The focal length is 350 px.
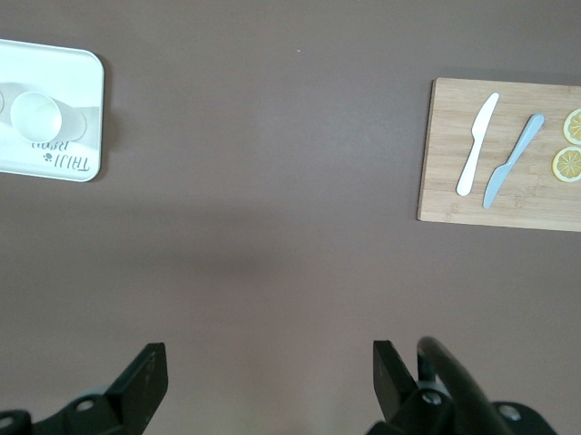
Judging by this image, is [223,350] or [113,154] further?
[223,350]

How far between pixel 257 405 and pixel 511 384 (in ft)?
1.594

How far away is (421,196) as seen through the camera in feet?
1.978

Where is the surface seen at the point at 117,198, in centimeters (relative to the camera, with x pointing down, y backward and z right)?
(-3.7, -62.2, -31.2)

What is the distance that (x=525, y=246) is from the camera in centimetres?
62.1

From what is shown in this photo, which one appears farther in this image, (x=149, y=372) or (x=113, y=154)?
(x=113, y=154)

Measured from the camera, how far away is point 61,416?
0.101 m

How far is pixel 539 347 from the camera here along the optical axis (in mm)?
647

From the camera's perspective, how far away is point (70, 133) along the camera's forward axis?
56.9 cm

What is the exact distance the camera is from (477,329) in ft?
2.116

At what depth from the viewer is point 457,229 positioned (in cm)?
62.0

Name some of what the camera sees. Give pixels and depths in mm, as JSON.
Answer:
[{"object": "wooden cutting board", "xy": [445, 154], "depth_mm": 589}, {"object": "tray", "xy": [54, 163], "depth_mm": 613}]

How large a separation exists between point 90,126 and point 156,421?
573mm

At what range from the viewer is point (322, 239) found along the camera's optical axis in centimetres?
62.7

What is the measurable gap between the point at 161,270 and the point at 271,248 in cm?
20.7

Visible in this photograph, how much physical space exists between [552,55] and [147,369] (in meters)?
0.733

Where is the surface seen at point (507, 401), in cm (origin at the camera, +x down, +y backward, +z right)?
(34.9, -66.4, 41.0)

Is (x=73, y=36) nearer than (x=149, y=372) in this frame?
No
